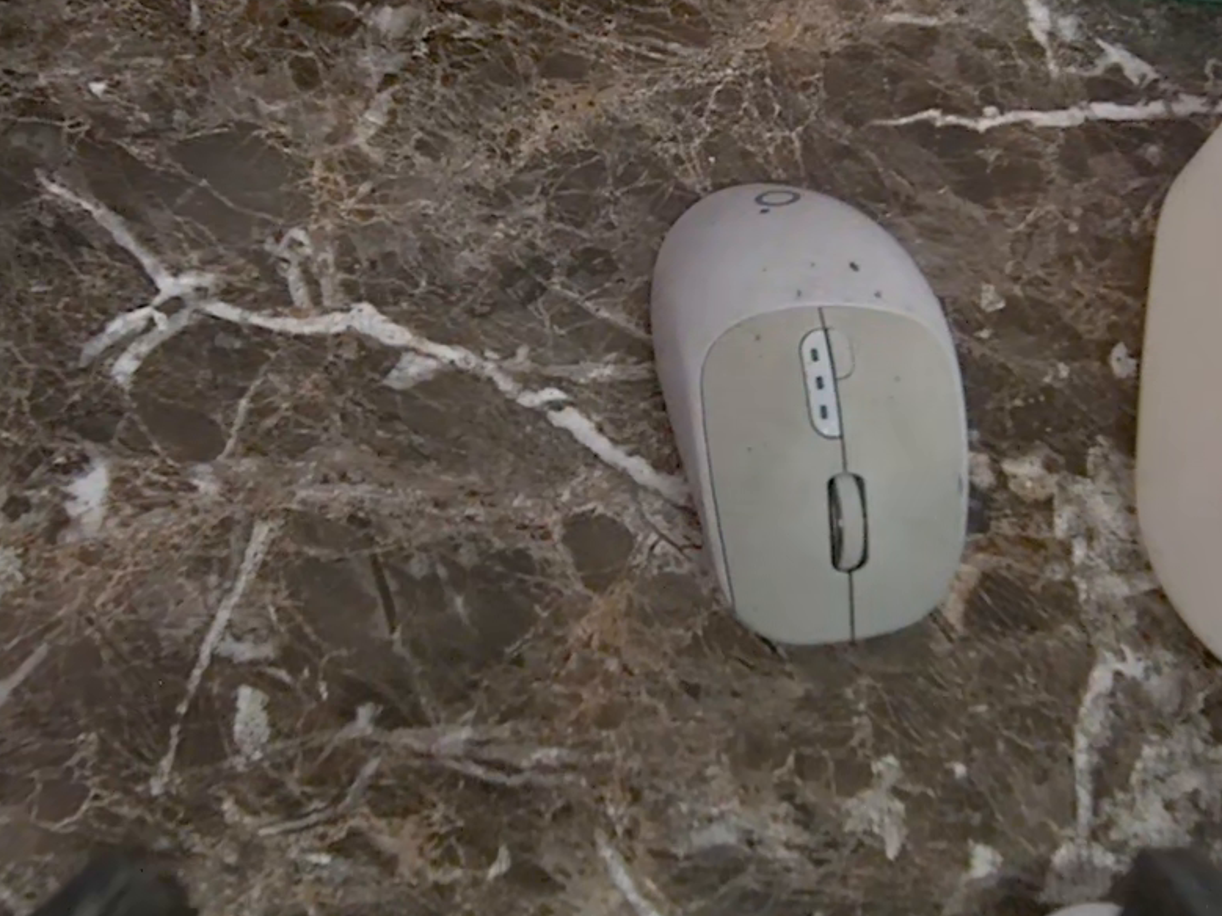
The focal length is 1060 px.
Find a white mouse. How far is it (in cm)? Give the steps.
Location: (805, 355)
Endpoints: (680, 446), (958, 369)
Apparent size = sqrt((958 - 680)^2 + (446 - 369)^2) = 288 px
Actual size: about 6.3 cm
Distance from the camera = focal length * actual size / apparent size = 1060 * 6.3 / 288 = 23.2 cm
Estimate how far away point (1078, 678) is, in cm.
24.1
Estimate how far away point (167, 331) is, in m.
0.248
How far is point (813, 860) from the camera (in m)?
0.220
